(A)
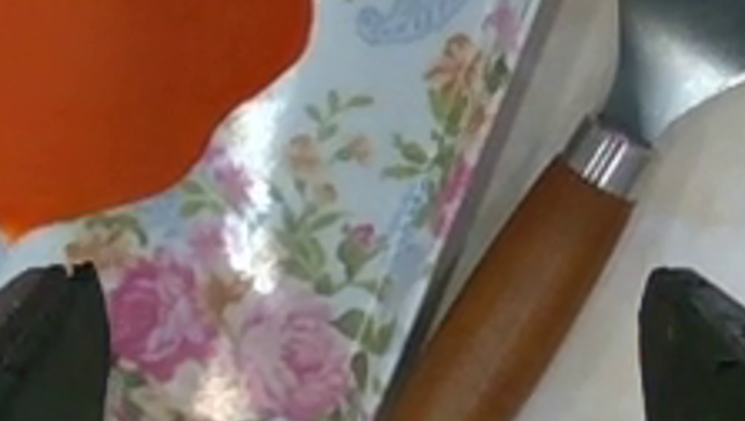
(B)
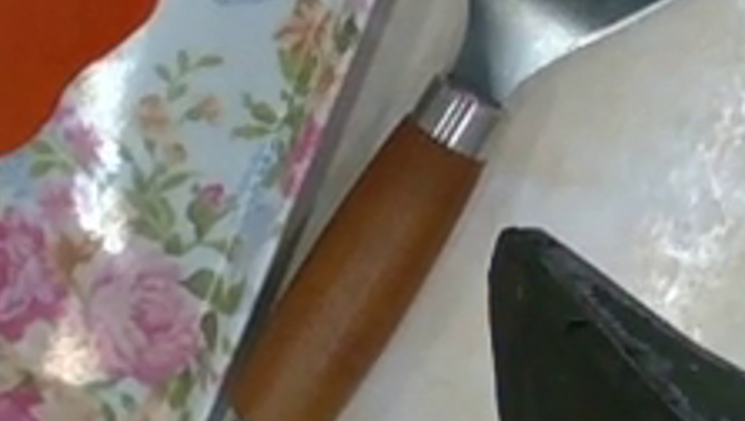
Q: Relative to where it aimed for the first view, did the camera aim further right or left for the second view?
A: right
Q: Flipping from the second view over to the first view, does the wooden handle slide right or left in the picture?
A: right
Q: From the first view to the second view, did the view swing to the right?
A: yes
